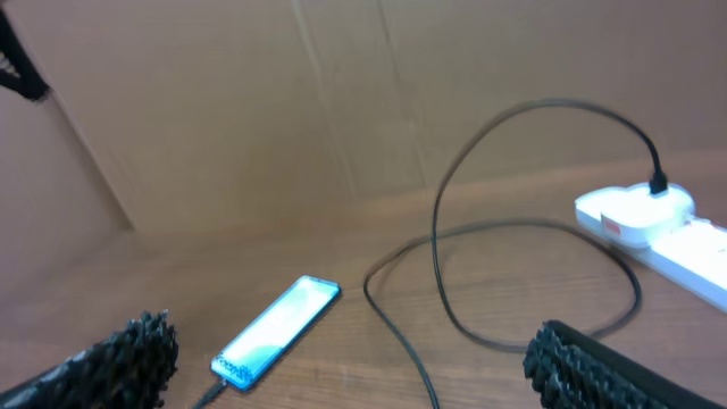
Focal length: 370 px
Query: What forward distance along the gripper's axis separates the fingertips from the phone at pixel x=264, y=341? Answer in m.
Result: 0.236
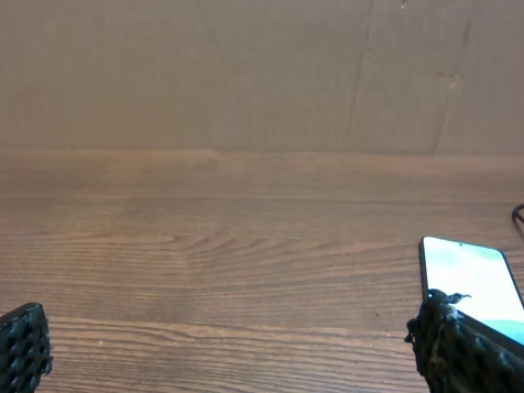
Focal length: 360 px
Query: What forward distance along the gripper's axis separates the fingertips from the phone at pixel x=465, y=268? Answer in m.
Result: 0.206
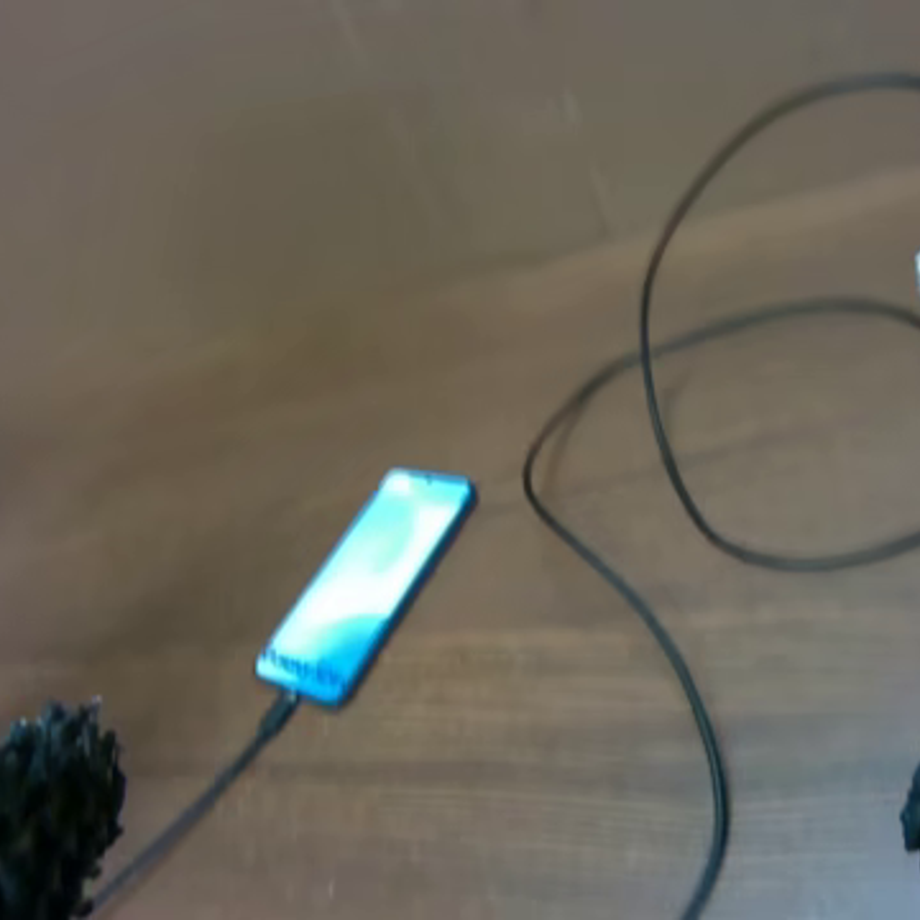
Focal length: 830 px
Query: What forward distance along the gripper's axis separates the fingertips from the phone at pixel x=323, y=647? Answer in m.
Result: 0.309
